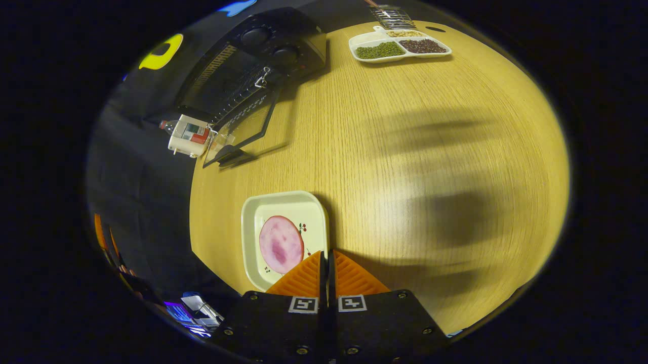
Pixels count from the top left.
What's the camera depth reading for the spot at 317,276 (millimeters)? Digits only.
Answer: 97
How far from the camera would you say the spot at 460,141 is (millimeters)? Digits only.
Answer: 98
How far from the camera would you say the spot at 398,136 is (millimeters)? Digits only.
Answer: 132
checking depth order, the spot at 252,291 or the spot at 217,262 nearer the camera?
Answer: spot at 252,291
